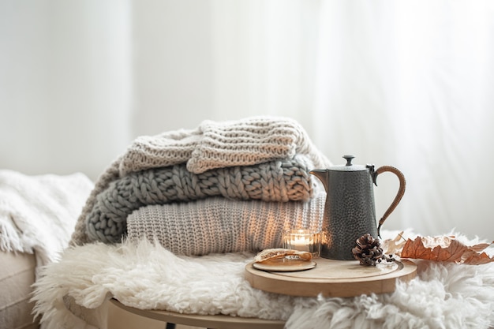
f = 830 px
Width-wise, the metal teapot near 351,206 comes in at seventeen centimetres.
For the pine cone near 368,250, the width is five centimetres.
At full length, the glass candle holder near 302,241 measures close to eight centimetres.
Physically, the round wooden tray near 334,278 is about twenty-nine centimetres in length.
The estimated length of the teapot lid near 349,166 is seven centimetres.
